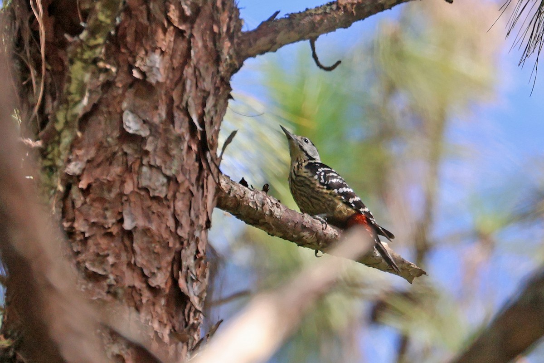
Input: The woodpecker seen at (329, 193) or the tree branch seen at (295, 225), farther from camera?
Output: woodpecker
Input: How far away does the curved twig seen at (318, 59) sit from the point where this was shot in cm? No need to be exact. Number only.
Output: 59
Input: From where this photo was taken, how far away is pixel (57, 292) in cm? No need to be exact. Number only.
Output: 38
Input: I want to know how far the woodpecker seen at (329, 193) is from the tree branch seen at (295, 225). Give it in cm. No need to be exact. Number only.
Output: 18
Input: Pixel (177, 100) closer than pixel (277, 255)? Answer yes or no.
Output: Yes.
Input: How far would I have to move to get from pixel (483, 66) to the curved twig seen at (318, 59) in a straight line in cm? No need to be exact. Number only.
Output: 45
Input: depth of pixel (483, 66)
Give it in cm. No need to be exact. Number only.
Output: 97
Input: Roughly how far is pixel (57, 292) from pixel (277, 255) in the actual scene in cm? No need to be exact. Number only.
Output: 49
